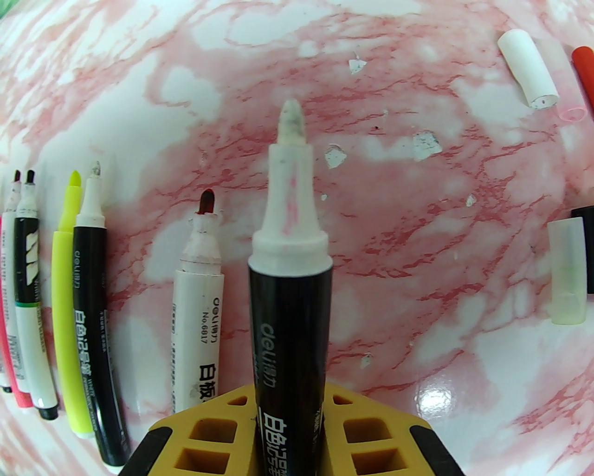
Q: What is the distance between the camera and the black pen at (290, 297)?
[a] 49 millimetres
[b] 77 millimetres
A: a
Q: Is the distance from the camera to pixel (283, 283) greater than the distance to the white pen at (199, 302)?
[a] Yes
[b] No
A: b
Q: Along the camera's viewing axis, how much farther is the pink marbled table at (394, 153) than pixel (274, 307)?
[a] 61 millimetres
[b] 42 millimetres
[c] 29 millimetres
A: b
